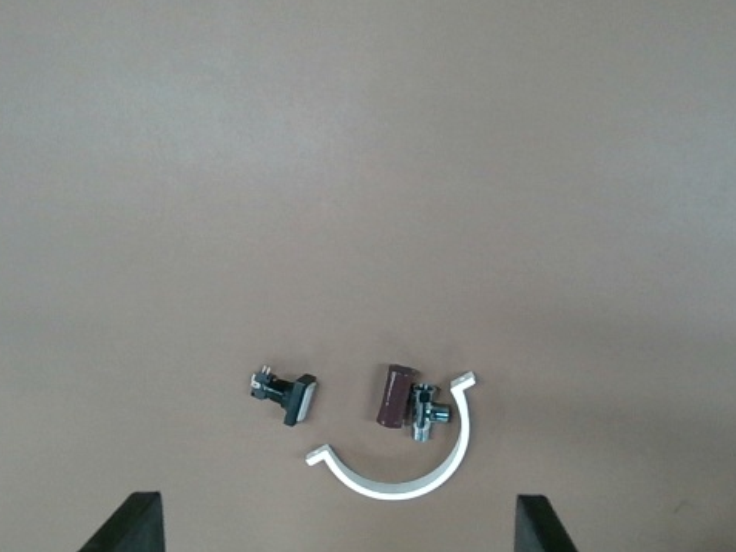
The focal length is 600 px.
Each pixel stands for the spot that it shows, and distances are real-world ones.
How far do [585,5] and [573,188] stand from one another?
17.3cm

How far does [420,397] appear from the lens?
2.032ft

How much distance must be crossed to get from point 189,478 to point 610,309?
1.623 feet

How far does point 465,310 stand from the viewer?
620mm

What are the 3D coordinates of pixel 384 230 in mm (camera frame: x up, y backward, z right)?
(46, -616, 17)

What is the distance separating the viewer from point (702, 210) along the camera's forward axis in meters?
0.591

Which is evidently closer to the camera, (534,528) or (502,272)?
(534,528)

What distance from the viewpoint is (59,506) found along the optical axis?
68.1 cm

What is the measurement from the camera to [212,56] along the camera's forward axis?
607mm

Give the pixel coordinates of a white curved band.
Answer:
(406, 491)

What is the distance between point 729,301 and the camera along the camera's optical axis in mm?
600

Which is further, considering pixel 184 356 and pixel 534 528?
pixel 184 356

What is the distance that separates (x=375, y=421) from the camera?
642 mm

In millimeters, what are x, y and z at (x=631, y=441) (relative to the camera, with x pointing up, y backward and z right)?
(-177, -625, 282)

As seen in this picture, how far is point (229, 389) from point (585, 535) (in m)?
0.424

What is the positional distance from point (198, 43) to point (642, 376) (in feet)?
1.863

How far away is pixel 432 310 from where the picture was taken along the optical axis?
0.623 meters

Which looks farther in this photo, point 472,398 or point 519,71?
point 472,398
